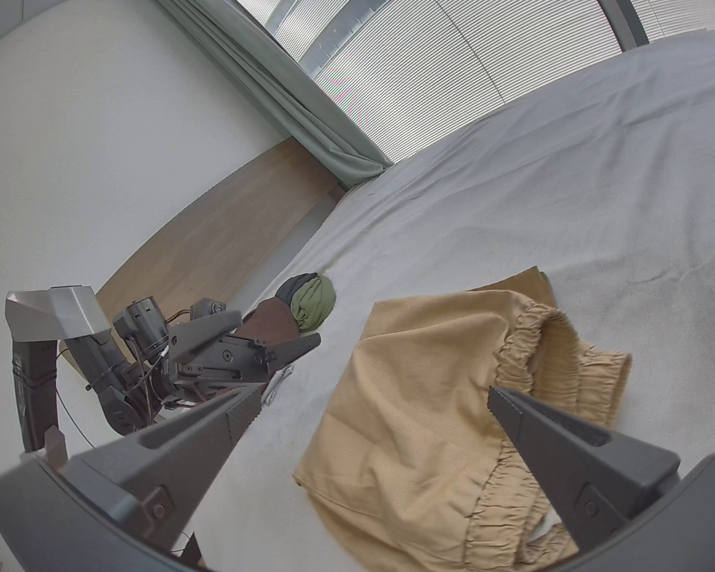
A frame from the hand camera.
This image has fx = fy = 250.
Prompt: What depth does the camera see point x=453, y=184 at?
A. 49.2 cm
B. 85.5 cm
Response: A

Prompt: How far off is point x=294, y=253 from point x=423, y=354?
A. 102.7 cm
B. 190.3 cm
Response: A

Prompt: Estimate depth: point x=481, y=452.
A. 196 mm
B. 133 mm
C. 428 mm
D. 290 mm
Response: B

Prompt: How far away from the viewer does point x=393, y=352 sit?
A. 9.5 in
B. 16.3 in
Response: A

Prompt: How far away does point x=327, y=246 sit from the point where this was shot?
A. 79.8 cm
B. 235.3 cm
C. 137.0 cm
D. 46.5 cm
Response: A

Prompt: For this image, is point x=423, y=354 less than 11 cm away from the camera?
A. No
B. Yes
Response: A

